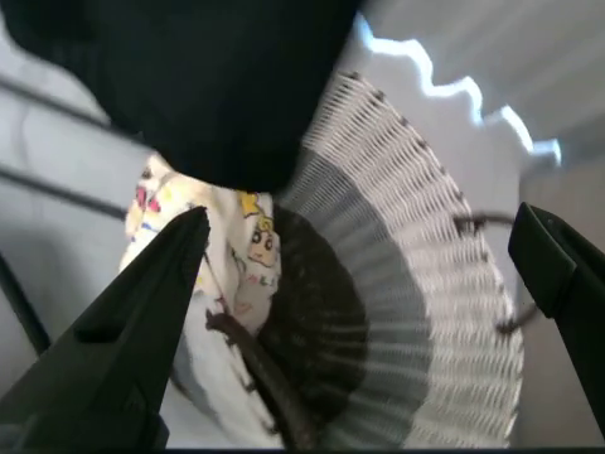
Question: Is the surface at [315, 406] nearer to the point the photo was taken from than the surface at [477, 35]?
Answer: yes

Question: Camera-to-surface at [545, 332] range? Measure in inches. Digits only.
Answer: 38.1

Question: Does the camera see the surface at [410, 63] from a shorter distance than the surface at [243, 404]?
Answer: no

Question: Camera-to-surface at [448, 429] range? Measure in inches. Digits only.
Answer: 18.1

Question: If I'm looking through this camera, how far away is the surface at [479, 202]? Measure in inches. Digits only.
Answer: 42.8

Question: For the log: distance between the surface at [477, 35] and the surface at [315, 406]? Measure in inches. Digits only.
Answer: 34.4

